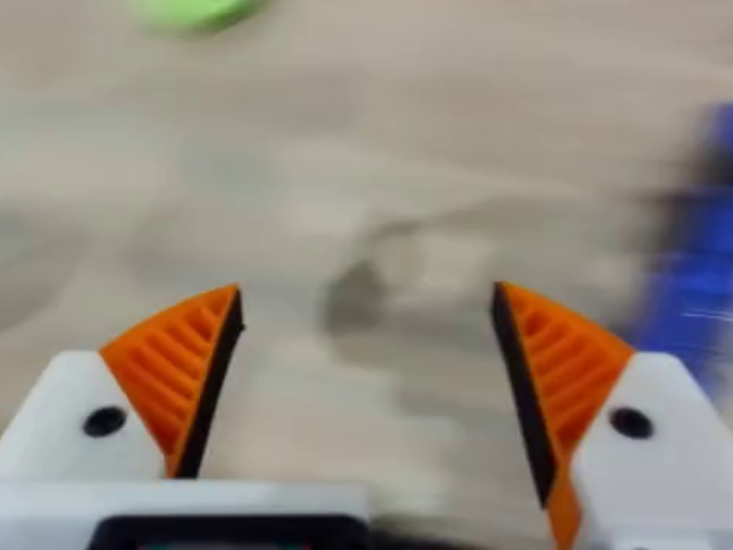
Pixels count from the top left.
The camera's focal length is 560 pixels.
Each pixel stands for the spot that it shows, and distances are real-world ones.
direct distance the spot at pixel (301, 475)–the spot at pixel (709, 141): 347 mm
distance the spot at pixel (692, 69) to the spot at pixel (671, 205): 84 mm
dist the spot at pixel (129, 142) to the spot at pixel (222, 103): 71 mm
